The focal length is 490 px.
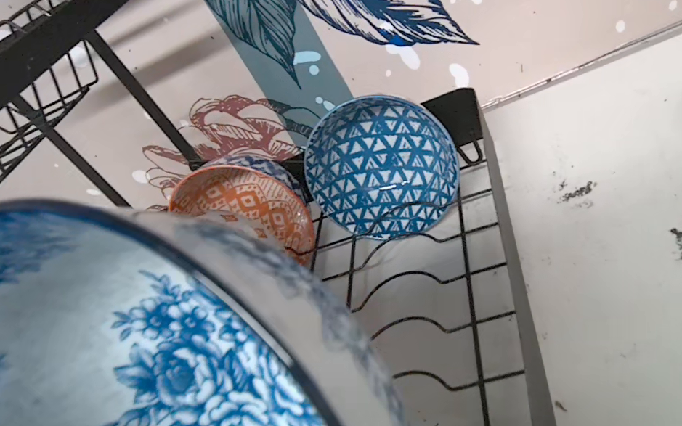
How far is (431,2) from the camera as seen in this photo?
46.0 cm

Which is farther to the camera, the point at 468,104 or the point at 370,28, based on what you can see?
the point at 370,28

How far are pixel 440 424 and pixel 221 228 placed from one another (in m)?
0.220

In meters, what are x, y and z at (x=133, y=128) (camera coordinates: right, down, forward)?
(-0.228, -0.090, 0.587)

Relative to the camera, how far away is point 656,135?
0.336 meters

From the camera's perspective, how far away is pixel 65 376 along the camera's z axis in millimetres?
133

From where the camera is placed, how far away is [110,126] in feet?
1.930

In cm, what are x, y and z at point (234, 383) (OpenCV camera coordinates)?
(-2.6, 4.1, 13.5)

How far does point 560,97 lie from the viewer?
42.3 cm

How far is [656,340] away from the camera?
0.248 m

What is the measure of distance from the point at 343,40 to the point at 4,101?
308mm

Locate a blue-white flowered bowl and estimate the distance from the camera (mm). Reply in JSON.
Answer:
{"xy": [170, 362], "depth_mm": 137}

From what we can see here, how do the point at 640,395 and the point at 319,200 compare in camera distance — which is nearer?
the point at 640,395

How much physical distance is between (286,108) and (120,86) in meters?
0.175

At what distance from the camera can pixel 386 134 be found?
0.366 m

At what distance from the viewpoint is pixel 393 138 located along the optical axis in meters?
0.366

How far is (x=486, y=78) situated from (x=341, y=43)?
0.155 metres

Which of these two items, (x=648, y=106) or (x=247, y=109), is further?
(x=247, y=109)
